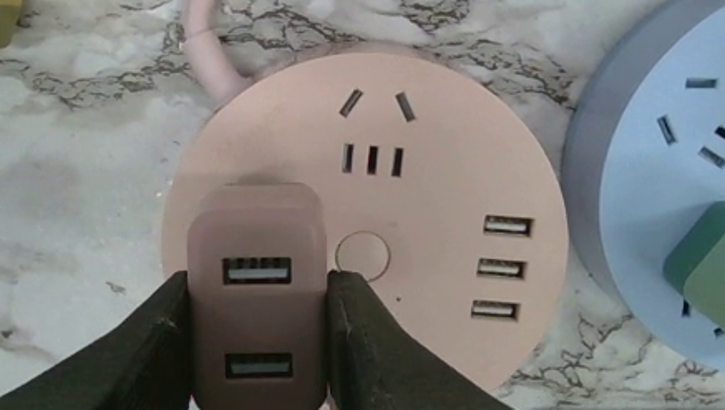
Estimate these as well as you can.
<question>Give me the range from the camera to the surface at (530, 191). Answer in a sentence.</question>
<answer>From the lens, the surface at (530, 191) is about 18.9 cm away.</answer>
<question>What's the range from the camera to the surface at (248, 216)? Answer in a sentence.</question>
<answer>The surface at (248, 216) sits 12.9 cm from the camera.</answer>
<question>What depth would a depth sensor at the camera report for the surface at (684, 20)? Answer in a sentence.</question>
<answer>The camera is separated from the surface at (684, 20) by 18.7 cm.</answer>
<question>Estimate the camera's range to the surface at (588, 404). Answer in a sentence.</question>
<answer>The camera's distance to the surface at (588, 404) comes out to 24.1 cm.</answer>
